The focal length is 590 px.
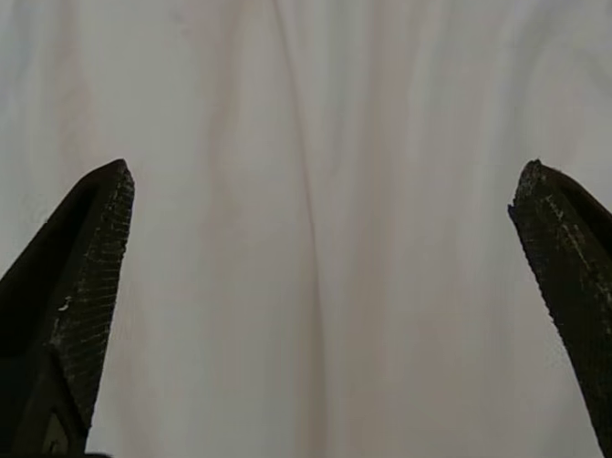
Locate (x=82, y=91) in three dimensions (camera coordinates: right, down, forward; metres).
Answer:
(-0.123, -0.076, 0.318)

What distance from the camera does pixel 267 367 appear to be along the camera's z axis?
271 mm

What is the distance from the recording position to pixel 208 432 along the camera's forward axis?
10.48 inches

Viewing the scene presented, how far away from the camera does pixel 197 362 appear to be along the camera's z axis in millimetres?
267

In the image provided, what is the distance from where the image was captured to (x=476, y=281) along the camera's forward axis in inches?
10.71

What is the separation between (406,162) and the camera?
310 mm

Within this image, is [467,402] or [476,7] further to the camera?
[476,7]

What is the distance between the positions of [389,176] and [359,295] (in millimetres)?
69

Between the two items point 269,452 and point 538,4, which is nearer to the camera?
point 269,452

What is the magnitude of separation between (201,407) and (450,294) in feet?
0.402

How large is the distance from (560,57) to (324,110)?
0.143 m

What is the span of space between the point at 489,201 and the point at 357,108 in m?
0.091

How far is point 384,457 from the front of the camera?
27.5 centimetres

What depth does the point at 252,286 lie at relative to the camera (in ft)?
0.879

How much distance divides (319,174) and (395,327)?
0.273 feet

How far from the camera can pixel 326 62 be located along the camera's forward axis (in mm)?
362

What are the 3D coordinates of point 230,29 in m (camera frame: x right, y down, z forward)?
(-0.048, -0.126, 0.365)

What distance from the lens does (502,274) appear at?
0.908 feet

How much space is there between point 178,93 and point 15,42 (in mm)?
114

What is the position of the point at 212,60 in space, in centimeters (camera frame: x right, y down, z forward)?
(-5.6, -10.0, 34.3)

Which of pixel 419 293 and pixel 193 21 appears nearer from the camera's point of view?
pixel 419 293
